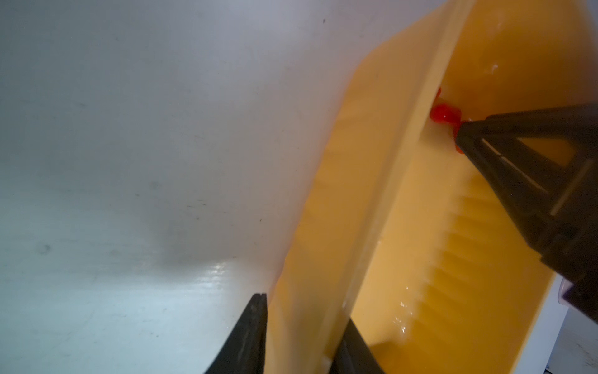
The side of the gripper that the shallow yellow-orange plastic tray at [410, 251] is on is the right.
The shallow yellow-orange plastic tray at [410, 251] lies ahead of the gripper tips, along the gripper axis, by 6.2 cm.
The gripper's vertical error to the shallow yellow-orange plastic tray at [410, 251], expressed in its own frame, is 3.0 cm down.
